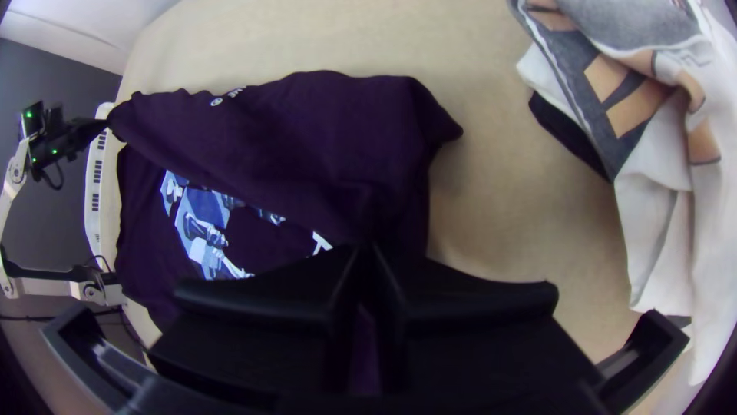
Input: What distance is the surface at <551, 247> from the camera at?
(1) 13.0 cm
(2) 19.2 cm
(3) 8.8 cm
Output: 1
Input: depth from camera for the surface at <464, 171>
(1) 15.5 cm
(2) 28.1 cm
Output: 1
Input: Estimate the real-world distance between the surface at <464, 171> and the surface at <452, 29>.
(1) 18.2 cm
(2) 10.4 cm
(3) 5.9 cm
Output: 2
